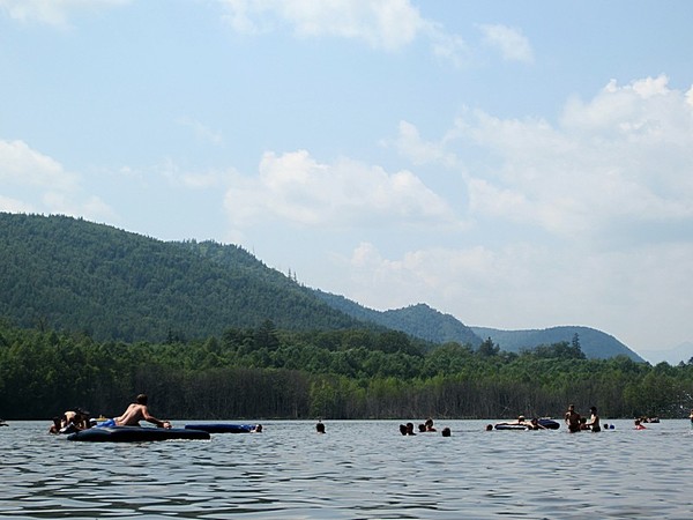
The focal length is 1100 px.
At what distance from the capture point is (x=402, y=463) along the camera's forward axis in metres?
33.4

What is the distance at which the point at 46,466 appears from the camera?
1182 inches

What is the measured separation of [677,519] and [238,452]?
960 inches

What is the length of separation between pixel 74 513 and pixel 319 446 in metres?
30.0

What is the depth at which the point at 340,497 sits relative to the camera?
2134 cm

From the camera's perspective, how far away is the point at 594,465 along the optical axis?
107ft

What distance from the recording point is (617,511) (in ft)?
62.0

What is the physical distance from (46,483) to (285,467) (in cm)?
874

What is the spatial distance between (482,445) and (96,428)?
17.1m

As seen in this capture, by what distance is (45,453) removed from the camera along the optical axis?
37125 mm

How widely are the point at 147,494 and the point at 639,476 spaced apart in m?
12.8

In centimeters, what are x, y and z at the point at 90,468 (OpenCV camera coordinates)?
(-672, 548, 2889)

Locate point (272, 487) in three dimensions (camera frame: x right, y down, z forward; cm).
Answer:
(-161, 491, 2380)

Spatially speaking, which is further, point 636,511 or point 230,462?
point 230,462

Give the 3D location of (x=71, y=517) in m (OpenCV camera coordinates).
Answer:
(-4.45, 4.15, 17.77)

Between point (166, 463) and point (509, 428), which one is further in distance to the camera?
point (509, 428)

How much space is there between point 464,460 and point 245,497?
50.9 ft

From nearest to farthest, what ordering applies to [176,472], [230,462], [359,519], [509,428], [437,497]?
1. [359,519]
2. [437,497]
3. [176,472]
4. [230,462]
5. [509,428]

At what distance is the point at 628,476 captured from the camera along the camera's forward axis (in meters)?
27.5

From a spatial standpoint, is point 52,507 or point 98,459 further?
point 98,459

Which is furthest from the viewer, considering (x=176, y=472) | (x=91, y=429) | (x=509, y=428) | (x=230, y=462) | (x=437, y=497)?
(x=509, y=428)

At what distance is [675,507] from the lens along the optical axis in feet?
64.2

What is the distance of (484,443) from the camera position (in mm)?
52188
